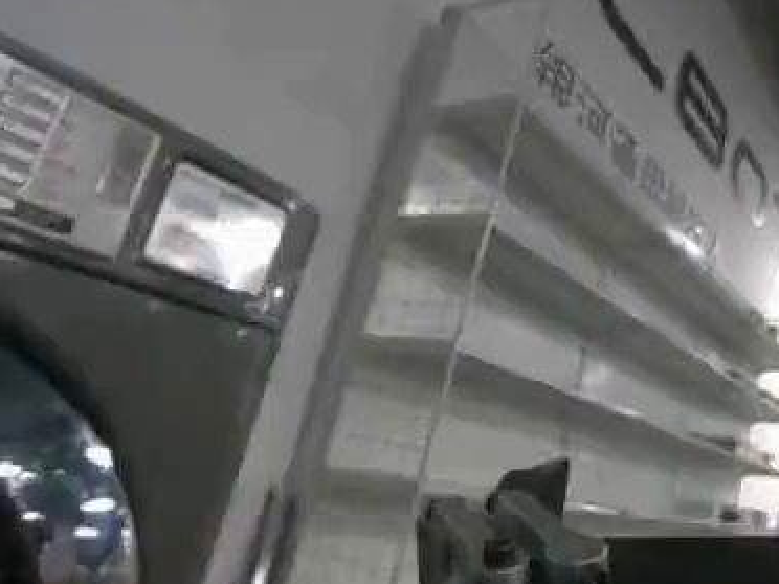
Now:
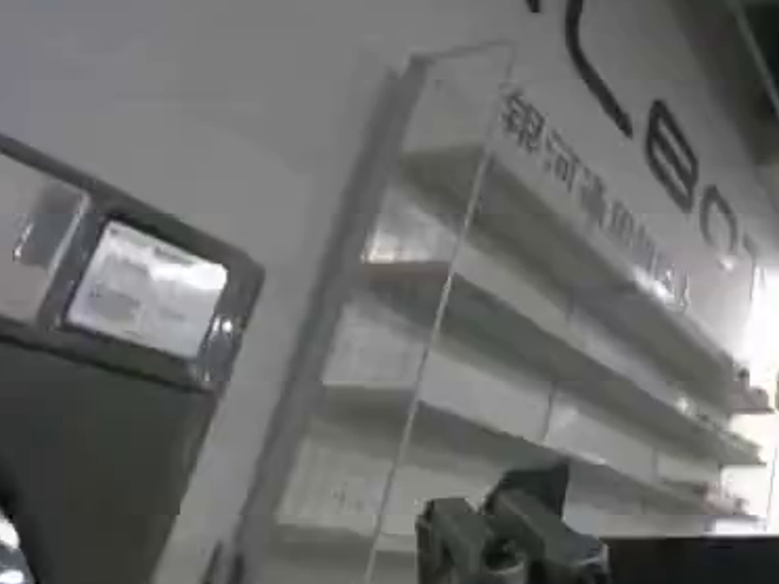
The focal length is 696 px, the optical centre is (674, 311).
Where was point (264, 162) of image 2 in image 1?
[304, 114]
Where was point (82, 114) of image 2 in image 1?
[130, 66]
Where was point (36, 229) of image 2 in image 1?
[114, 168]
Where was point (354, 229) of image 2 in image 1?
[392, 180]
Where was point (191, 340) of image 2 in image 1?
[255, 278]
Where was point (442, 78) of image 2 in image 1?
[476, 29]
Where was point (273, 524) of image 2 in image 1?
[323, 468]
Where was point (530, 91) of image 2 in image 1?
[562, 43]
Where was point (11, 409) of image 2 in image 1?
[99, 340]
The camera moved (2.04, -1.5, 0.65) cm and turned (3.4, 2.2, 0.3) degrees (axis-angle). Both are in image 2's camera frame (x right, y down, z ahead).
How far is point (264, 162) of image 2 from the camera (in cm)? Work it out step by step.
Same point in image 1: (304, 114)
Lens distortion: small
Without the rotation = (304, 114) rotated by (-3.4, -2.2, -0.3) degrees = (274, 156)
Parallax in x = 274 - 264 = 10 px
Pixels from centre = 274 - 674 = -400 px
Depth = (focal length · move right - pixels from centre · move ahead) / parallax = (696 · 2.04 - (-400) · 0.65) / 10 = (1419.84 - (-260)) / 10 = 1679.84 / 10 = 168.0 cm
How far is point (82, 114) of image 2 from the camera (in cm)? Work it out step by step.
Same point in image 1: (130, 66)
Lens distortion: too large to triangulate
Depth ≈ 130.9 cm
